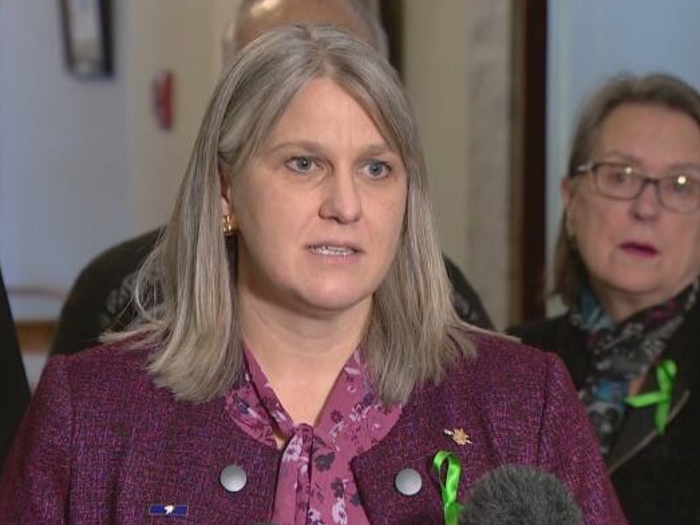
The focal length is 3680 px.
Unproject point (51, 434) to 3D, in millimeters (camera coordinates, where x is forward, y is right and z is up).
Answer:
(4568, -371, -214)

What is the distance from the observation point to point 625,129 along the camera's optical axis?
256 inches

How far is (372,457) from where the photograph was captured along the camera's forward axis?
14.8ft

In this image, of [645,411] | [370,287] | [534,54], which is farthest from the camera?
[534,54]

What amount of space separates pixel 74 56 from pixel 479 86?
724 centimetres

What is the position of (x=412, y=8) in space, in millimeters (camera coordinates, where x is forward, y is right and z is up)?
(9535, 163, 657)

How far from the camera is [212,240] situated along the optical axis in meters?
4.77

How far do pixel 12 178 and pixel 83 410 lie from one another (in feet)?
41.0

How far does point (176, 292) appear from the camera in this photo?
4.86m

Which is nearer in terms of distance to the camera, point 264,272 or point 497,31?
point 264,272

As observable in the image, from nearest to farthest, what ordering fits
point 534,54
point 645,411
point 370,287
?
point 370,287
point 645,411
point 534,54

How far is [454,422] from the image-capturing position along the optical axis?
462 centimetres

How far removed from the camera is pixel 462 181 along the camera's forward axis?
9124mm

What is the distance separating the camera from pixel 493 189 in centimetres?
877

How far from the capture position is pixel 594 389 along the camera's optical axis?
20.8 ft

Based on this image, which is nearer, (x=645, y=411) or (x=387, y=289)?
(x=387, y=289)

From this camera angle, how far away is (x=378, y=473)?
447cm

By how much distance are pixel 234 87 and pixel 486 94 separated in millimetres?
4157

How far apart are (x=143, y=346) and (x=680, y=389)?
1579mm

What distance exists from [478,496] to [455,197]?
5628 millimetres

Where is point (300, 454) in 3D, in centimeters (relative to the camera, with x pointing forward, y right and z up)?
(452, -6, -24)

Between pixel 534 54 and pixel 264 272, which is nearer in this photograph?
pixel 264 272

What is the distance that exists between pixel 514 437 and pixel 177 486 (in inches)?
16.9
